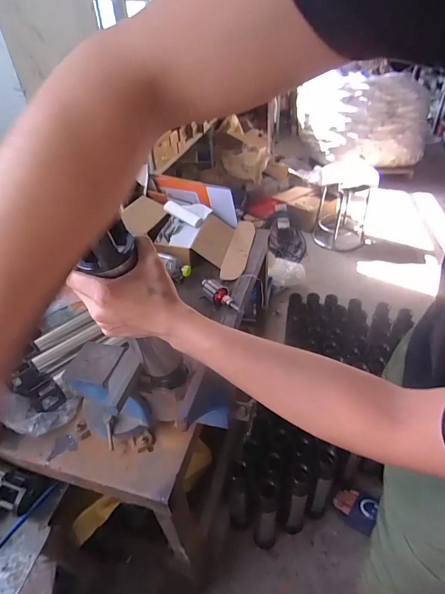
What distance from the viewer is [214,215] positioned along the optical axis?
1.290 meters

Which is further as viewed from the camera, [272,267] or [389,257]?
[389,257]

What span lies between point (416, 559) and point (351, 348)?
2.757 feet

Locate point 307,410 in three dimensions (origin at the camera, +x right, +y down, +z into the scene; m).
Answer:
(0.078, 0.106, 0.320)

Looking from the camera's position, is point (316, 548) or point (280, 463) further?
point (316, 548)

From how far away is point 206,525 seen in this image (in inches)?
43.95

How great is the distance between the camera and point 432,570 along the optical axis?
0.506 metres

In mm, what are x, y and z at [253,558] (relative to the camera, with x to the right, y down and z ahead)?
(99, 825, 1090)

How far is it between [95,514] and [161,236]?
33.10 inches

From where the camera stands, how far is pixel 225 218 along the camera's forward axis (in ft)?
4.283

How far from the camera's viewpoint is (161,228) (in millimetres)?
1188

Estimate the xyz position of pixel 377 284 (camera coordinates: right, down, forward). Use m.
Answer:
(0.981, -0.079, 2.180)

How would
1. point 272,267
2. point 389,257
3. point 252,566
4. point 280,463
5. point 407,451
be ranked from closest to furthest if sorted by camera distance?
point 407,451 → point 280,463 → point 252,566 → point 272,267 → point 389,257

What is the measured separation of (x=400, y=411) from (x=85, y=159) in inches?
12.30

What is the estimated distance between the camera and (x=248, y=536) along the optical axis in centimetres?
114.1

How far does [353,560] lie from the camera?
1.075 metres

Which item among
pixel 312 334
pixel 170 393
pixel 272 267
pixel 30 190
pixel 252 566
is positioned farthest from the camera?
pixel 272 267

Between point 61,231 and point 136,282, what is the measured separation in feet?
0.519

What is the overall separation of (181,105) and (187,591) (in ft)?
4.193

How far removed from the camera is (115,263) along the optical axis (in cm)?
36.5

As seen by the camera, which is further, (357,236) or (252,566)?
(357,236)

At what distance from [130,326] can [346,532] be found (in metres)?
1.174

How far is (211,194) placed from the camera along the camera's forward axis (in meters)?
1.264
